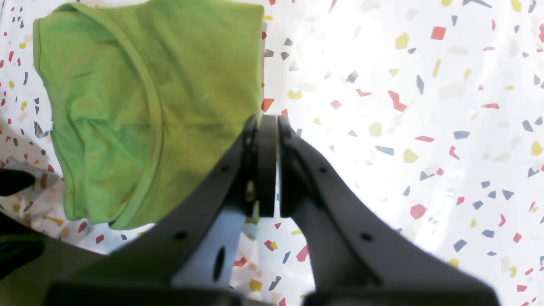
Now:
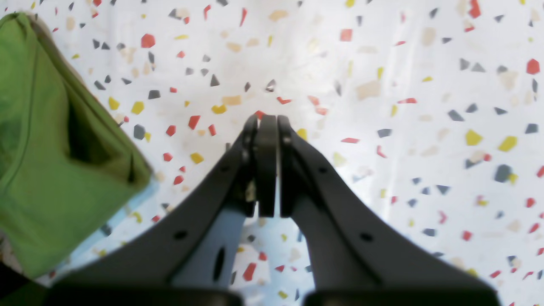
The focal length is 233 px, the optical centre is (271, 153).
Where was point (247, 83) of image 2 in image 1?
[328, 71]
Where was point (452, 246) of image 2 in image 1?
[504, 246]
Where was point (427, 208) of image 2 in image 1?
[490, 211]
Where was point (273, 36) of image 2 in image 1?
[362, 26]
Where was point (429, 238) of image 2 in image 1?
[487, 239]
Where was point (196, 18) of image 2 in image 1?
out of view
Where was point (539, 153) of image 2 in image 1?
out of view
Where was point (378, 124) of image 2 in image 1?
[456, 126]
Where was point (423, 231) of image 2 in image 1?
[483, 232]
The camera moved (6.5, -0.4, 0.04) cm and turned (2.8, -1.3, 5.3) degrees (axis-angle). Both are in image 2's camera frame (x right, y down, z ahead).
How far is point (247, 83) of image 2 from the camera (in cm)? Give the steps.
Same point in image 1: (328, 71)
Lens distortion: small
With the camera's turn undone = (328, 71) rotated by (-2.8, 1.3, -5.3) degrees = (325, 78)
Shift in x = 325 - 247 = 78 px
Pixels from centre = 325 - 271 = 54 px
Depth = (focal length * move right - pixels from centre * move ahead) / shift = (233 * 6.5 - 54 * 0.04) / 78 = (1514.5 - 2.16) / 78 = 1512.34 / 78 = 19.4 cm
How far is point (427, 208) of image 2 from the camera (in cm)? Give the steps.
Same point in image 1: (490, 211)
Lens distortion: small
With the camera's turn undone = (490, 211) rotated by (-2.8, 1.3, -5.3) degrees = (508, 203)
Shift in x = 508 - 427 = 81 px
Pixels from centre = 508 - 271 = 237 px
Depth = (focal length * move right - pixels from centre * move ahead) / shift = (233 * 6.5 - 237 * 0.04) / 81 = (1514.5 - 9.48) / 81 = 1505.02 / 81 = 18.6 cm
